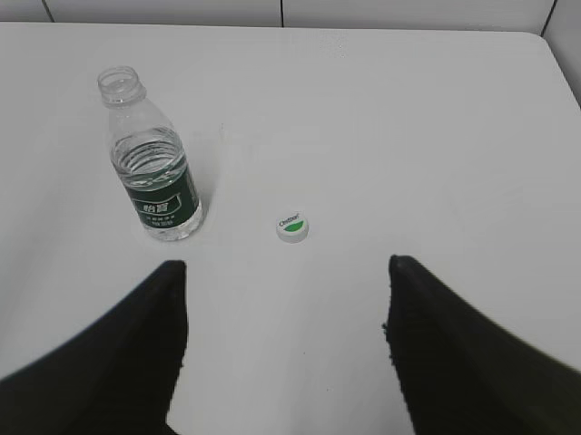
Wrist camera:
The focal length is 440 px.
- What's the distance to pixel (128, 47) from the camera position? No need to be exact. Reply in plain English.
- The range from the camera to pixel (128, 47) is 66cm.
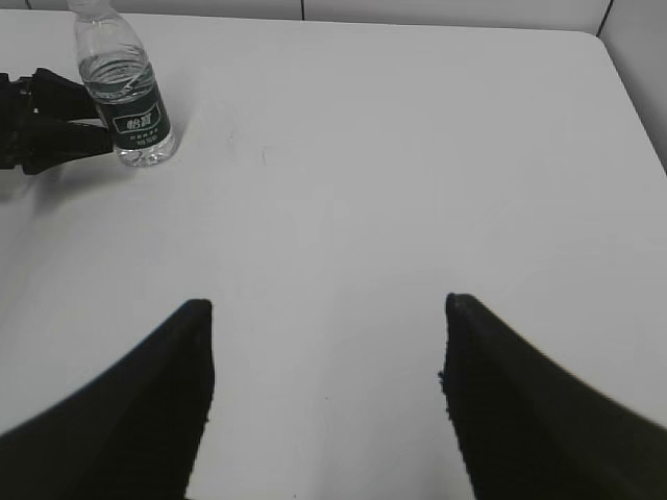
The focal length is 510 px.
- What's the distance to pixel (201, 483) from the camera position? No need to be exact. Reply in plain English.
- The range from the camera to pixel (201, 483) is 32cm.
